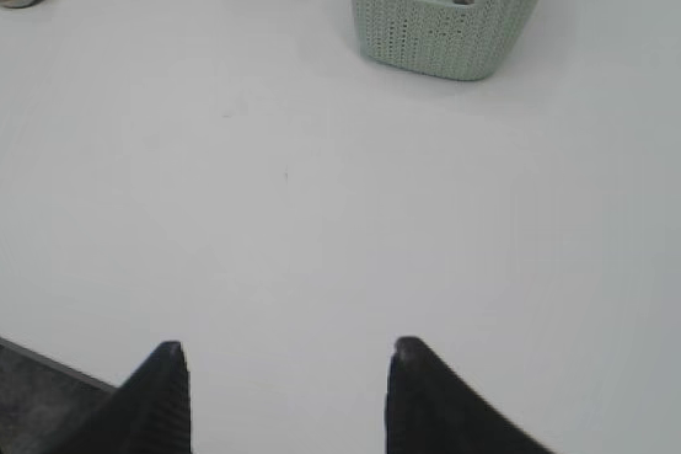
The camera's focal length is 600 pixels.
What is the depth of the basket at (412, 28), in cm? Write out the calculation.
Real span ≈ 13.5 cm
Edges: (354, 19), (527, 19)
Span in pixels = 527 − 354 = 173 px
Distance = focal length × real span ÷ span in pixels = 600 × 13.5 ÷ 173 = 46.8 cm
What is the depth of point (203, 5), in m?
0.593
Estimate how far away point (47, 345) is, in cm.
37.2
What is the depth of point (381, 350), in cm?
36.4
